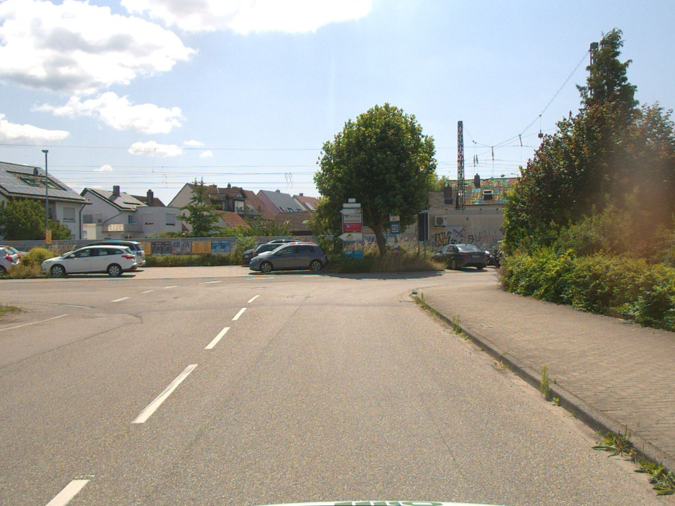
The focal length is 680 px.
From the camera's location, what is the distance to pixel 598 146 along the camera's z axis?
19.4 m

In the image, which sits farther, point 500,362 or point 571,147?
point 571,147

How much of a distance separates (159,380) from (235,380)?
0.95 meters

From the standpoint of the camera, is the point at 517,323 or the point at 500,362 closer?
the point at 500,362

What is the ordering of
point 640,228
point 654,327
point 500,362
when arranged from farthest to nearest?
point 640,228
point 654,327
point 500,362

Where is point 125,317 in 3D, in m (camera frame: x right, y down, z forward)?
(-5.25, 1.52, 17.04)

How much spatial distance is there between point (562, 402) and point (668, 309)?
18.2 ft

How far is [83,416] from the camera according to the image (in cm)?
655

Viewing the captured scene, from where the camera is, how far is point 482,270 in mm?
37735

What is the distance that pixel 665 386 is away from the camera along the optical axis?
6636mm

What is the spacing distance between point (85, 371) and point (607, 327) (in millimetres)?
7941

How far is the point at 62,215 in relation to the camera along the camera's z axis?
239 ft

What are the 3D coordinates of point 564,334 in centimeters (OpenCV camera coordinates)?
(354, 121, 1054)

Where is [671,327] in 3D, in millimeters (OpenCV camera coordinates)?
(5258, 1121, 10622)

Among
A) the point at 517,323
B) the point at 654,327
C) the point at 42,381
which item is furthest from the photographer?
the point at 517,323

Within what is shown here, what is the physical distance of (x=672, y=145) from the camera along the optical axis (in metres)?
18.0

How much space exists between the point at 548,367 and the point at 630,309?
5085 millimetres

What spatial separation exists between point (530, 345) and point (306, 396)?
4.05 metres

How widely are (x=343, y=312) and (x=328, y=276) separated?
1745cm

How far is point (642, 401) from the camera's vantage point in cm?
609

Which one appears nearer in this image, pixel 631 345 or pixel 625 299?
pixel 631 345

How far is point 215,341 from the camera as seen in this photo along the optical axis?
37.5 feet

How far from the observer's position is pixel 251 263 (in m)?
36.5
